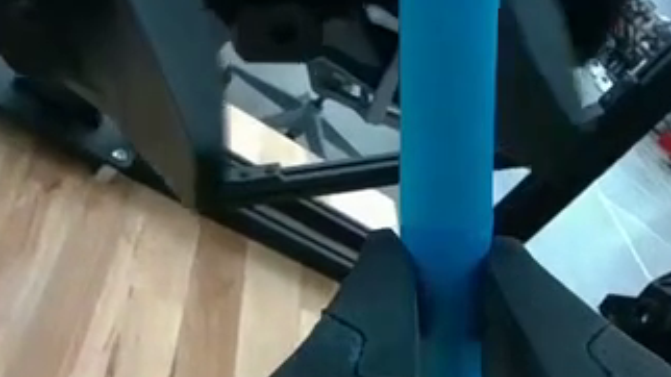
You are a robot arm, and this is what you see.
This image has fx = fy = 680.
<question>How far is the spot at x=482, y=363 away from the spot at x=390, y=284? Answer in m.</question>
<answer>Around 0.025m, point to point.</answer>
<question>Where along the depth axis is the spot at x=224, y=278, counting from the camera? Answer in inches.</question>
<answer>Approximately 20.8in.</answer>
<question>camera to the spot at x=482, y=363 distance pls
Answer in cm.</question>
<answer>It's about 10.1cm away.</answer>
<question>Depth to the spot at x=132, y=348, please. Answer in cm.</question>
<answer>That's 43.2cm.</answer>
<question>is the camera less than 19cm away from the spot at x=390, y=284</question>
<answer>Yes</answer>
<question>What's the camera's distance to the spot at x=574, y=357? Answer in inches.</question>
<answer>About 2.6in from the camera.</answer>
